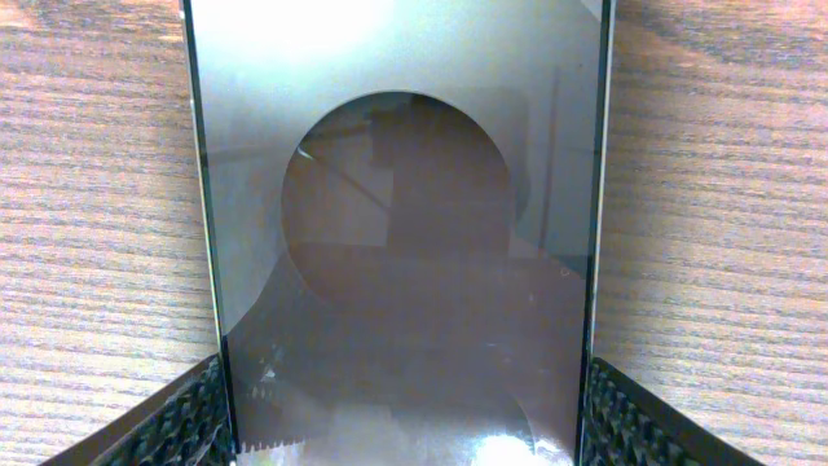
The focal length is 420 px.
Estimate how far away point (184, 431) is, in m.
0.071
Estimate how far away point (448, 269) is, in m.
0.085
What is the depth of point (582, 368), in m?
0.089
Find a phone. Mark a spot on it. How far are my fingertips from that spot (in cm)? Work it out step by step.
Where the fingertips would meet: at (412, 382), depth ≈ 9.5 cm
Phone: at (401, 115), depth ≈ 8.0 cm
Ahead = object depth - fingertip depth = 8.0 - 9.5 = -1.5 cm
Right of the fingertips ≈ -0.2 cm
Down from the fingertips ≈ -5.6 cm
Distance = sqrt(ahead^2 + right^2 + down^2) = sqrt((-1.5)^2 + (-0.2)^2 + (-5.6)^2) = 5.8 cm
